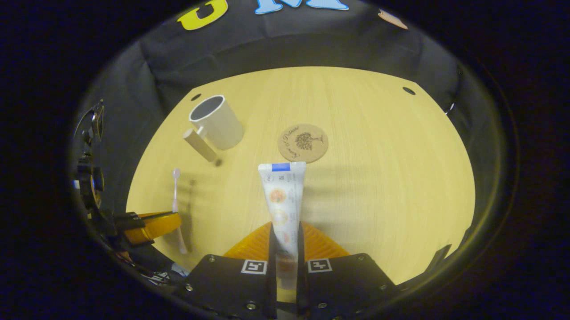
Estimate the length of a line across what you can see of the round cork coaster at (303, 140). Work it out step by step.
True size ≈ 9.7 cm
Edges: (278, 143), (327, 143)
Size in the image = 327 − 278 = 49 px
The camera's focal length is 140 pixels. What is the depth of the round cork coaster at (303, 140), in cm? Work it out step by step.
Distance from the camera = focal length × true size ÷ size in the image = 140 × 9.7 ÷ 49 = 27.7 cm
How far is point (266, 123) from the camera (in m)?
0.315
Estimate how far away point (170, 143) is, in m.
0.350
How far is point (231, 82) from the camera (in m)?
0.489
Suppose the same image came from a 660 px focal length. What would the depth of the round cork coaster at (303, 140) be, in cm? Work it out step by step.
Distance from the camera = focal length × true size ÷ size in the image = 660 × 9.7 ÷ 49 = 130.7 cm
